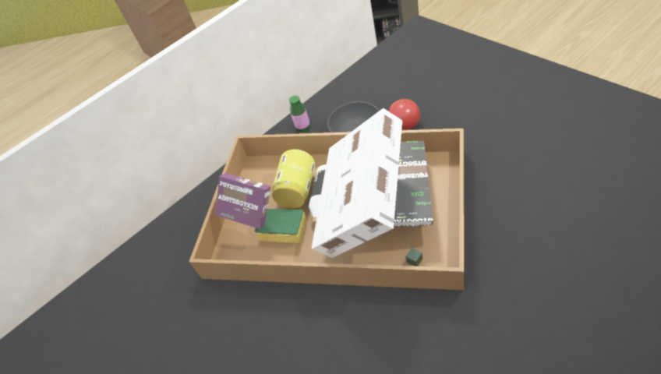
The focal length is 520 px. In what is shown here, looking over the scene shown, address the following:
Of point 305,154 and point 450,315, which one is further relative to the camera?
point 305,154

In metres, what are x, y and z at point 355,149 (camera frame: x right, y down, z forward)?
(0.055, -0.083, 1.153)

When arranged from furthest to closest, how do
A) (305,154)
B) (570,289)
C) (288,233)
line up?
(305,154)
(288,233)
(570,289)

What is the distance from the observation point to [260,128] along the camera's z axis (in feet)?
5.96

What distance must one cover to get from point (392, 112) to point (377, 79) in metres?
0.24

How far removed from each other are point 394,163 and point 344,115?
0.42 meters

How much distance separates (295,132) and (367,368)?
72.2 cm

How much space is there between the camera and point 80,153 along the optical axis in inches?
54.93

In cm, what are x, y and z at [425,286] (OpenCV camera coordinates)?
(20.0, 20.8, 108.2)

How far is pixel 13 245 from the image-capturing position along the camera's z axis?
1.39 metres

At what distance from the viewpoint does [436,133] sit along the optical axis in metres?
1.28

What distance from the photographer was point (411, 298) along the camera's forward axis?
1081 millimetres

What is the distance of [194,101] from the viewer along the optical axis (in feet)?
5.16

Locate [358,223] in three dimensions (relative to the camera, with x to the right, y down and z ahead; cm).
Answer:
(5.4, 7.0, 100.3)

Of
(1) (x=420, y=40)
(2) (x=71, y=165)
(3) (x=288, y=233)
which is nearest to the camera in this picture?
(3) (x=288, y=233)

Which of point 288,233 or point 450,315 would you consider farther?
point 288,233

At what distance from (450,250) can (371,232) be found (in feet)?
0.72

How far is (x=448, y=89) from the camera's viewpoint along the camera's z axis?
1.47m

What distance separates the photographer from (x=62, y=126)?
1.33 m

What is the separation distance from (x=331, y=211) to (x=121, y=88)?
27.71 inches

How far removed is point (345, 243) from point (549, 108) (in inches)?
26.98

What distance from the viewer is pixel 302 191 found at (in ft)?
4.10

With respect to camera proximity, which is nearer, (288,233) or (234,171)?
(288,233)
